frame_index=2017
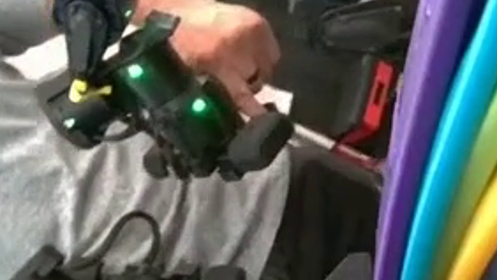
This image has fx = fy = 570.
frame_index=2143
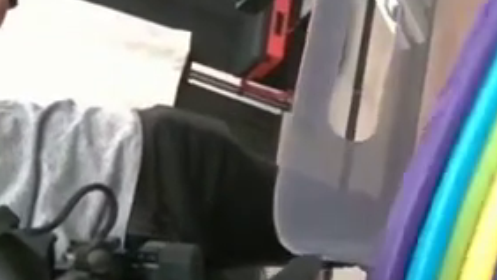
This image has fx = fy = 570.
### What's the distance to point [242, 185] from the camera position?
604mm.

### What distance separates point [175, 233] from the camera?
567mm.

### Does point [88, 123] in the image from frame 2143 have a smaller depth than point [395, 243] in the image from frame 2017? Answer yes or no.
No.

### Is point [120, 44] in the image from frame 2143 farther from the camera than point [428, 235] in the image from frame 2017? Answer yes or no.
Yes.

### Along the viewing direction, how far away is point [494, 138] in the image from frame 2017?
57mm.

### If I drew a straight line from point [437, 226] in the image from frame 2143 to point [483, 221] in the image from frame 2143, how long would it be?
6mm.

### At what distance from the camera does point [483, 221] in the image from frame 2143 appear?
66mm.

